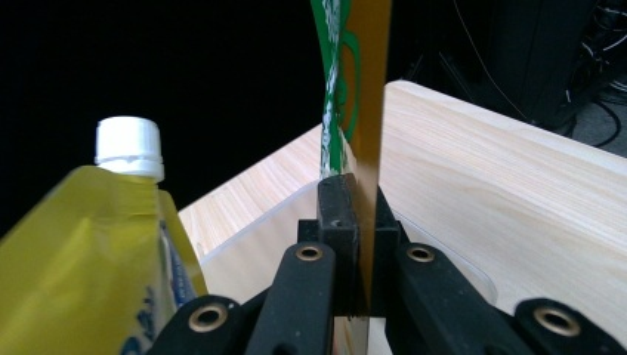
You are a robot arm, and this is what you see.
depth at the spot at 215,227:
34.7 centimetres.
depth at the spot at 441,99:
40.8 centimetres.
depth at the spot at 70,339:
6.9 centimetres.
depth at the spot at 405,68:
128.5 centimetres.
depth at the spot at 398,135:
37.9 centimetres.
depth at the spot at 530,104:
115.0 centimetres.
